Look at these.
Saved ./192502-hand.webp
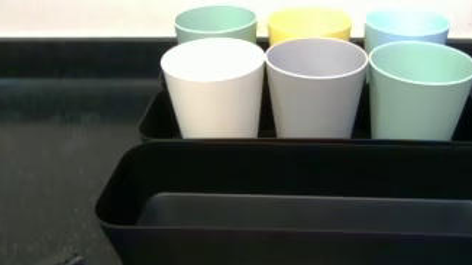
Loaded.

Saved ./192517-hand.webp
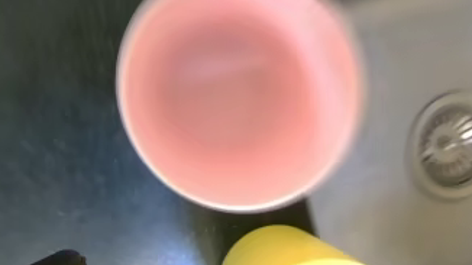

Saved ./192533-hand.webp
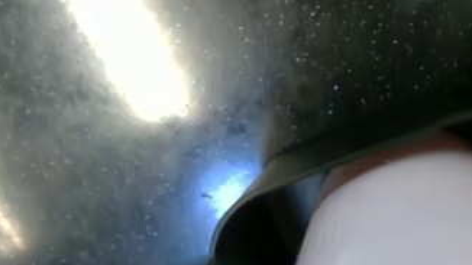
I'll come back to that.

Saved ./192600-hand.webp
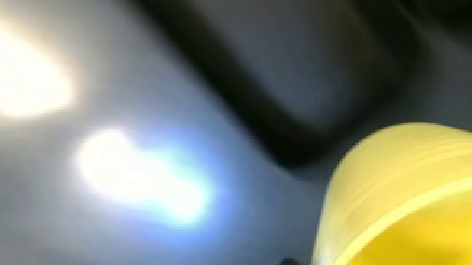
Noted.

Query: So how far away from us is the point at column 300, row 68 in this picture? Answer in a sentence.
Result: From the lens, the point at column 300, row 68 is about 0.227 metres away.
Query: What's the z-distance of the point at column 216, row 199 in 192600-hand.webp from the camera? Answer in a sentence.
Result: The estimated depth of the point at column 216, row 199 in 192600-hand.webp from the camera is 0.235 metres.
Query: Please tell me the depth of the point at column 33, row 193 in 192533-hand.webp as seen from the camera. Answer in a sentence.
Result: The scene depth at the point at column 33, row 193 in 192533-hand.webp is 0.162 metres.
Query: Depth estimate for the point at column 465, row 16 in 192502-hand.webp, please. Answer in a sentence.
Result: The point at column 465, row 16 in 192502-hand.webp appears at a camera distance of 0.447 metres.
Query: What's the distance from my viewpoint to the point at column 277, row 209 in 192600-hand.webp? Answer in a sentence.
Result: From the lens, the point at column 277, row 209 in 192600-hand.webp is about 0.242 metres away.
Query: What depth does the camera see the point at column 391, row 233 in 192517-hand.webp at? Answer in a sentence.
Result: The camera sees the point at column 391, row 233 in 192517-hand.webp at a depth of 0.248 metres.
